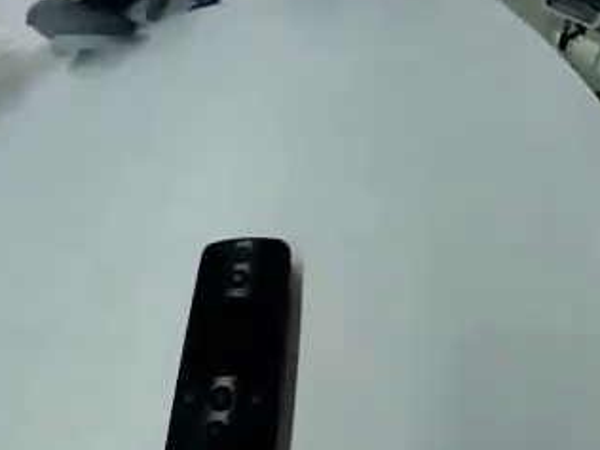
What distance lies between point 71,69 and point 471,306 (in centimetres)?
40.8

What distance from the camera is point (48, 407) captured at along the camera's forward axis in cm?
13.1

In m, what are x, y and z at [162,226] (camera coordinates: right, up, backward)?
(-0.067, 0.001, -0.190)

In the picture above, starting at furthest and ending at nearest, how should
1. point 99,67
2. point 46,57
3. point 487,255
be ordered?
point 46,57, point 99,67, point 487,255

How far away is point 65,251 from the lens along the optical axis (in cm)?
18.6

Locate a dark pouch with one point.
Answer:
[99,0]

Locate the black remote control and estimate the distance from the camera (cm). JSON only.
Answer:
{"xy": [226, 439], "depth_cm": 10.5}

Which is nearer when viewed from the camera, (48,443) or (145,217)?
(48,443)

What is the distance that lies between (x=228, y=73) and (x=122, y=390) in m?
0.235

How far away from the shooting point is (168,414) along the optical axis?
130mm

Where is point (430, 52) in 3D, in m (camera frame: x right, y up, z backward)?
(0.111, 0.147, -0.300)

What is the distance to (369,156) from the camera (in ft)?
0.701

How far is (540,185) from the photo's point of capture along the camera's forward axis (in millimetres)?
202

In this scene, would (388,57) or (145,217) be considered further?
(388,57)

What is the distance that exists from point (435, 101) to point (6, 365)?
11.50 inches

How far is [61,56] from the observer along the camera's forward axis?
0.389m

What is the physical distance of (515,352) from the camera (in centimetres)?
14.1

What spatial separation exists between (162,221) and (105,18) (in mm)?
261

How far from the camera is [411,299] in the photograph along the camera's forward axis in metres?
0.158
